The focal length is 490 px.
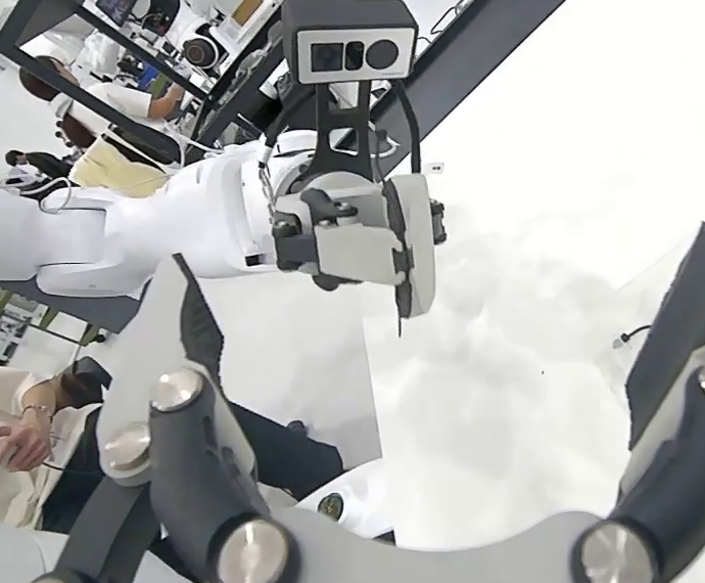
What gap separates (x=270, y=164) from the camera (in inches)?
13.73

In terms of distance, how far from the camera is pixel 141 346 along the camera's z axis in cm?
10.2

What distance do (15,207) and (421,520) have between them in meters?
0.424

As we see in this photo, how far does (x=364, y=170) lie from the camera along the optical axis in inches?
12.92

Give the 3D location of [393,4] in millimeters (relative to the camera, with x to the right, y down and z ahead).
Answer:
(18, -148, 241)

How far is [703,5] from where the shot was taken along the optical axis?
1.092ft

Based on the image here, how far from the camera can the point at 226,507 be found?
0.249 ft

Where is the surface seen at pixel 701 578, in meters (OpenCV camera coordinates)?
(0.161, 0.137, 0.219)

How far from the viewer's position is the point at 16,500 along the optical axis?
3.457 feet

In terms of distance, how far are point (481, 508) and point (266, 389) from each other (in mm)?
1513

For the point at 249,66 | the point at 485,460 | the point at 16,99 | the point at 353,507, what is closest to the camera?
the point at 485,460

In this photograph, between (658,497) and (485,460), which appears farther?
(485,460)

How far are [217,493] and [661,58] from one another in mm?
444

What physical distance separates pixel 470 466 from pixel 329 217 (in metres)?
0.213

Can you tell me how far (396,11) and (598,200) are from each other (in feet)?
0.704

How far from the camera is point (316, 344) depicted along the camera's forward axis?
1.690 m

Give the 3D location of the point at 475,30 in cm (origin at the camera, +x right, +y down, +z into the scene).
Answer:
(26.3, -56.9, 100.1)

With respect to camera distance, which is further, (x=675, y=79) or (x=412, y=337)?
(x=412, y=337)

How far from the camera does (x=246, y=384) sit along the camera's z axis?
1.898 m

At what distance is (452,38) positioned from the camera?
1.062 metres

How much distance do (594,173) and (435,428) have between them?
0.766 ft

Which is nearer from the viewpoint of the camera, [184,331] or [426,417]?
[184,331]

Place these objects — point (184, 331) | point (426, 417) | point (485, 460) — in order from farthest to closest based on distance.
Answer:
point (426, 417)
point (485, 460)
point (184, 331)
